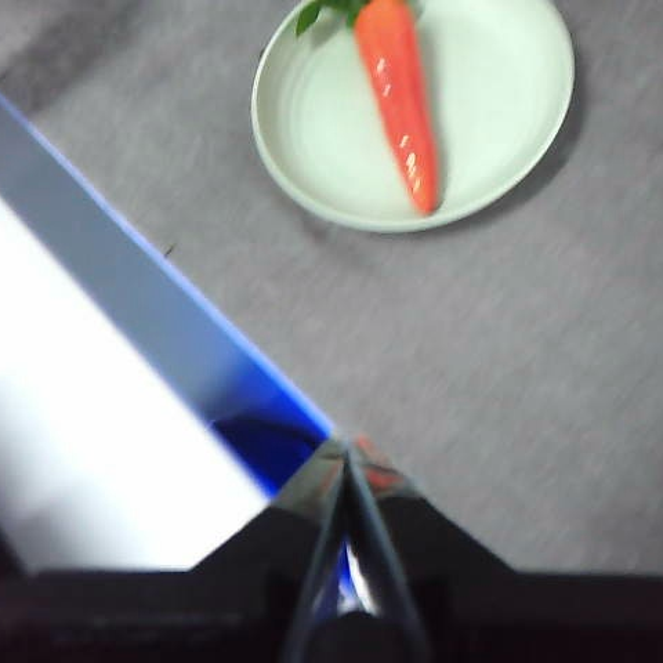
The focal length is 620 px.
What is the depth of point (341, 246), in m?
0.390
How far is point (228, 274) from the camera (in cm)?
39.7
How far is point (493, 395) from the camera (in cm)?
34.5
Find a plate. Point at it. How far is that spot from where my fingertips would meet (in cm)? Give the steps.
Where the fingertips would meet: pixel (347, 449), depth ≈ 13.4 cm
Plate: pixel (488, 97), depth ≈ 39.8 cm
Forward = object depth − fingertip depth = 39.8 − 13.4 = 26.4 cm
Right of the fingertips ≈ 8.9 cm
Down from the fingertips ≈ -17.4 cm
Straight-line distance = √(forward² + right² + down²) = √(26.4² + 8.9² + (-17.4)²) = 32.8 cm
